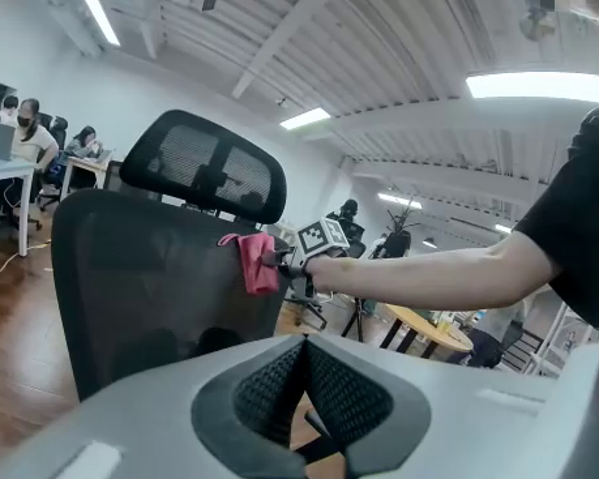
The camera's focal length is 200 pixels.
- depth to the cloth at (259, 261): 43.3 cm.
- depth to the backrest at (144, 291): 28.4 cm.
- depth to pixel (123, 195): 25.4 cm.
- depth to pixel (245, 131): 347.1 cm.
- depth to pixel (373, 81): 193.4 cm.
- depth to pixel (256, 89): 310.0 cm.
